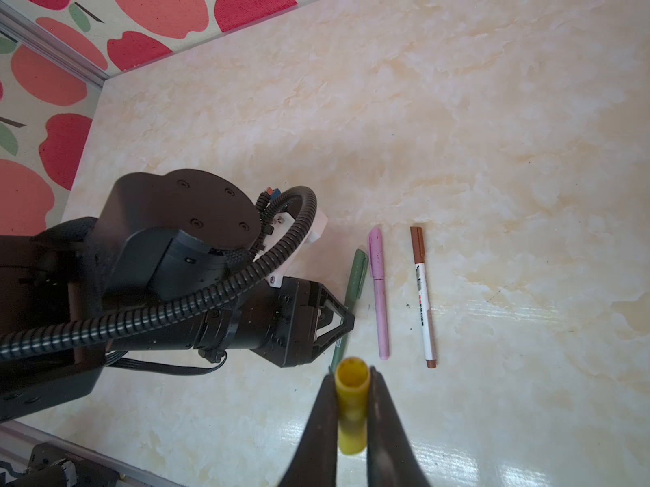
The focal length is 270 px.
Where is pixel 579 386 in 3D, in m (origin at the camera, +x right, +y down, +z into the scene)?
(0.223, 0.118, 0.222)

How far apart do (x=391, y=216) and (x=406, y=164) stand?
0.067 meters

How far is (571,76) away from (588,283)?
0.703 feet

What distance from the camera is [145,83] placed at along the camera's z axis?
0.648 m

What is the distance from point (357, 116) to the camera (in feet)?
1.247

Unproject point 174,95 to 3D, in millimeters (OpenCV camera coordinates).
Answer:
(-308, -290, 587)

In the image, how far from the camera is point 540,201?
26.0cm

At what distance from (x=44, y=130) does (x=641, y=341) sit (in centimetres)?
108.2

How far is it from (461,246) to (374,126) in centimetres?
19.2

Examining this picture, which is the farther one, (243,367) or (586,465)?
(243,367)

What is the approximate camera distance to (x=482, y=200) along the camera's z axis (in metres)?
0.285

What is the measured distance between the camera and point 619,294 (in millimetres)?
220

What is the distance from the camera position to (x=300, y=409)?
1.085 feet

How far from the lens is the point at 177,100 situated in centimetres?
58.0

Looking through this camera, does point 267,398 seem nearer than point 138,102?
Yes

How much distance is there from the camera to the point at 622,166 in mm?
234

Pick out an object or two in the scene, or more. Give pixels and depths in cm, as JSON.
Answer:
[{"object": "yellow cap", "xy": [352, 405], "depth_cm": 8.4}]

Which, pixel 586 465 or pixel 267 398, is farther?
pixel 267 398
